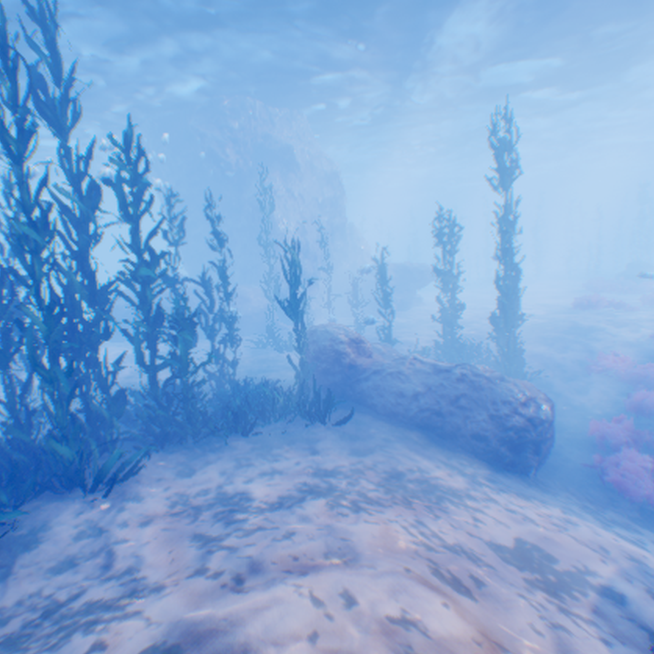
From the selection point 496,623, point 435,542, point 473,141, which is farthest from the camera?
point 473,141

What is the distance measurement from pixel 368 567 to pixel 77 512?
16.7 feet

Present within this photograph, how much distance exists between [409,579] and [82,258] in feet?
25.7

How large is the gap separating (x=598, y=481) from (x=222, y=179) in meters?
23.6

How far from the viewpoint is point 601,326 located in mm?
21873

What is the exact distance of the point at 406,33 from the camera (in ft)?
70.8

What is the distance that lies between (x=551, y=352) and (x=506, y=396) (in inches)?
386

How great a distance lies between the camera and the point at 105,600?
4.60 m

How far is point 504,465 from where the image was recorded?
35.5ft

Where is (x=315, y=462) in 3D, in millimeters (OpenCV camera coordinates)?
(-249, 2422, 8952)

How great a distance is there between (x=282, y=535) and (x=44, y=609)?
8.15ft

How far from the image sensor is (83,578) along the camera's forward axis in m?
5.46

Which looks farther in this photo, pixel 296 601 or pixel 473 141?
pixel 473 141

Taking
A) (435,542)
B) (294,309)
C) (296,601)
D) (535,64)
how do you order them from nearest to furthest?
(296,601) → (435,542) → (294,309) → (535,64)

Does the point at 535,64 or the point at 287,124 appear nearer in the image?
the point at 535,64

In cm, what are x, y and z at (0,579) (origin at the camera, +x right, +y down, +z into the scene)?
(-395, 306, 570)

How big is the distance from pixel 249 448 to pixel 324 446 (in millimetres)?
1485

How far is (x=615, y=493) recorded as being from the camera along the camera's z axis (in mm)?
11487

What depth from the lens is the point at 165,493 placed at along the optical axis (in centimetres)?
789

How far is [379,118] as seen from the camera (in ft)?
112

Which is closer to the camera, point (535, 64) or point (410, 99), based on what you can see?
point (535, 64)

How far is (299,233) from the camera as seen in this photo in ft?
92.2

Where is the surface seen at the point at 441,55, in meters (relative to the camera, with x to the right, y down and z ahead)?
(5.34, -12.91, 24.47)
